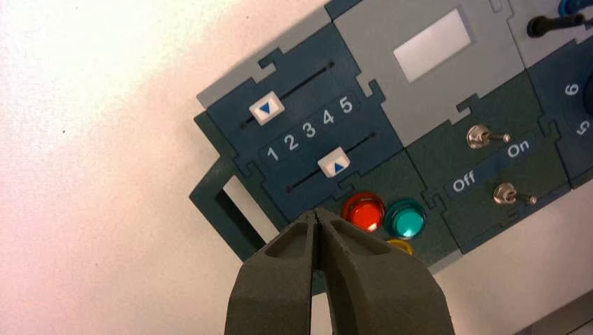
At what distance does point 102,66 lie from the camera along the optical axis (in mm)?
262

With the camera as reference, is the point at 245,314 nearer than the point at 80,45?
Yes

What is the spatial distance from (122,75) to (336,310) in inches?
10.48

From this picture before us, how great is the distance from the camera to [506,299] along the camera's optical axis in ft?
1.215

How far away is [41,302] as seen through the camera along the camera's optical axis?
1.044 ft

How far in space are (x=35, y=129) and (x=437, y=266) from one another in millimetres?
370

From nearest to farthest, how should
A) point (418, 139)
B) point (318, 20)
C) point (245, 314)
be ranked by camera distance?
1. point (245, 314)
2. point (318, 20)
3. point (418, 139)

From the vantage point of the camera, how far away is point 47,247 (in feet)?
0.991

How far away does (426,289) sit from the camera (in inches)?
2.79

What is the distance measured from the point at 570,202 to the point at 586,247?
2.68 inches

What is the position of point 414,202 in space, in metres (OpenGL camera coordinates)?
(0.088, -0.025, -0.225)

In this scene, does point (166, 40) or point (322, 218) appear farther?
point (166, 40)

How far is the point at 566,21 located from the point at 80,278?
18.01 inches

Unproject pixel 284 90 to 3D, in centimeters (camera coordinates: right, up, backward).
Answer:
(-0.7, 5.2, -19.7)

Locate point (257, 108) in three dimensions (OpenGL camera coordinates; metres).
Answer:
(-0.025, 0.040, -0.198)

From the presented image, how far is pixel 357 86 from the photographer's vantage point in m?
0.200

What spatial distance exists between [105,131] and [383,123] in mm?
245

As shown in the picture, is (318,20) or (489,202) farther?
(489,202)

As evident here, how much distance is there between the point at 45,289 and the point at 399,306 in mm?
389

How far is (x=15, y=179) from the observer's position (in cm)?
28.1

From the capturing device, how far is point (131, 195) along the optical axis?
29.5cm

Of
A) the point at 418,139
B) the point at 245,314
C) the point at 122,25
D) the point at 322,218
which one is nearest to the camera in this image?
the point at 245,314

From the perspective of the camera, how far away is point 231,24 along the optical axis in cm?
26.2
